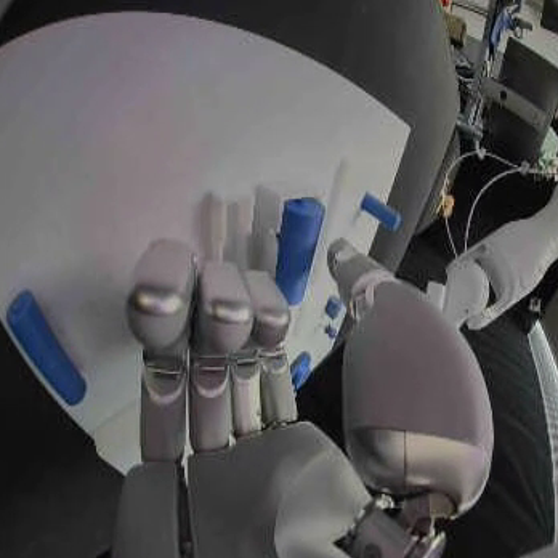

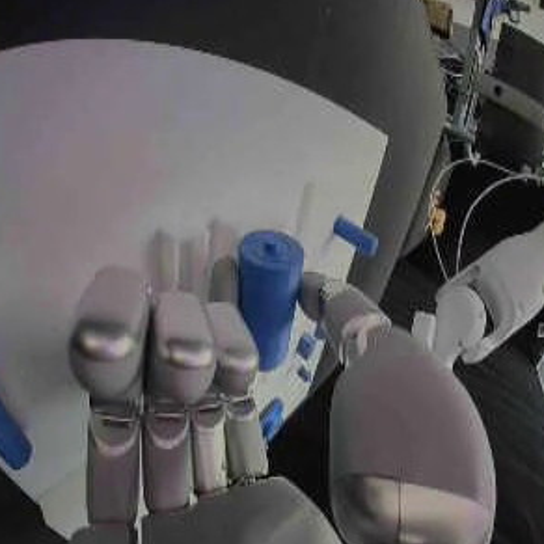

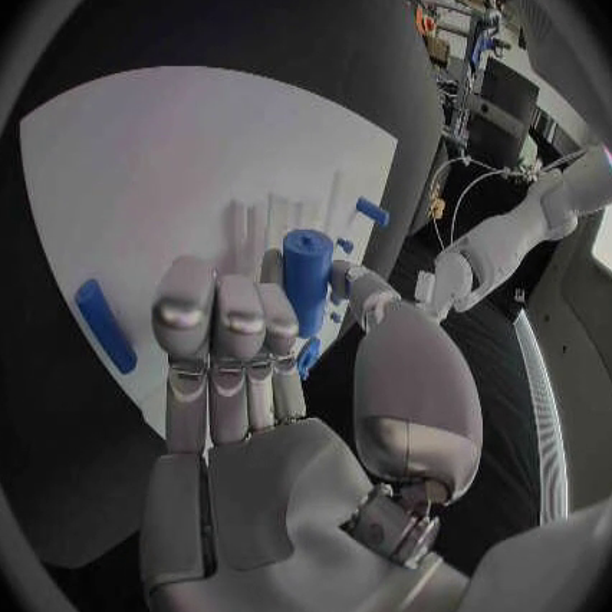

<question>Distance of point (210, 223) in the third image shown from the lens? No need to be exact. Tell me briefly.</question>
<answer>4 inches, roughly.</answer>
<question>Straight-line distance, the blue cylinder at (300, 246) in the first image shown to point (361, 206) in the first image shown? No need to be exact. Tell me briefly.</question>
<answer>5 inches</answer>
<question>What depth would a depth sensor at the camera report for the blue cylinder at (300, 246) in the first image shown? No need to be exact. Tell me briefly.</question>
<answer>Roughly 5 inches from the viewpoint.</answer>
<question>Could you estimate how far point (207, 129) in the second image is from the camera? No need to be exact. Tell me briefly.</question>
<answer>About 4 inches from the camera.</answer>
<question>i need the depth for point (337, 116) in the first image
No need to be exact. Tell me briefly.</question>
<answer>Somewhere near 6 inches.</answer>
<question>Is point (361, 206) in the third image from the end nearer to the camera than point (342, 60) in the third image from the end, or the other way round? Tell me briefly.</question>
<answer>The closer one is point (342, 60) in the third image from the end.</answer>
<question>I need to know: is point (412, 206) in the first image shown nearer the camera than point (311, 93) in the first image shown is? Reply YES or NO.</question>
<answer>NO</answer>
